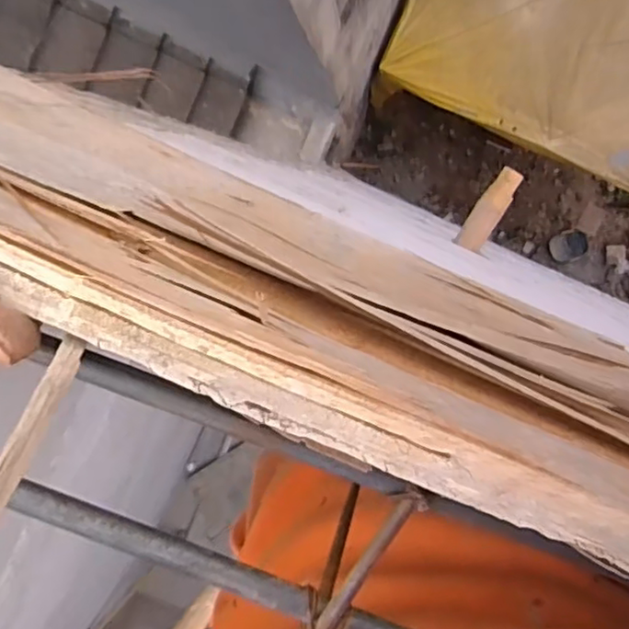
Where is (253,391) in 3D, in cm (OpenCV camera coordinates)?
(-1.3, 1.6, 14.6)

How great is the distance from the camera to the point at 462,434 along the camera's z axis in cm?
14.3

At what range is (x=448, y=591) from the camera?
0.892 ft

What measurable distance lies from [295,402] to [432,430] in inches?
1.26

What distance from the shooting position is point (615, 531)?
0.468 feet

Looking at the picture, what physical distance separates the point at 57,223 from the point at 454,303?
0.613 ft

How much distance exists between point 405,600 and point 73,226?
0.209 m

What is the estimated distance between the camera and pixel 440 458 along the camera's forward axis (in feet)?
0.471

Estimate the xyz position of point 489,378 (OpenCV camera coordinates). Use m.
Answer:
(0.054, 0.019, 0.185)

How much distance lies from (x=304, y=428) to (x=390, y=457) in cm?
2.1

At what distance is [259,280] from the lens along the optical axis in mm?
191

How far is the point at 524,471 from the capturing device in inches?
5.58

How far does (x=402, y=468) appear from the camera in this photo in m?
0.145

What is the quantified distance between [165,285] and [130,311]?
13 millimetres

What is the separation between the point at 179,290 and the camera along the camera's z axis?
0.510ft

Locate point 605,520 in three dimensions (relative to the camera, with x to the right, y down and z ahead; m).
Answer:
(0.069, 0.048, 0.142)

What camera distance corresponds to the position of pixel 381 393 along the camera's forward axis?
0.146 metres
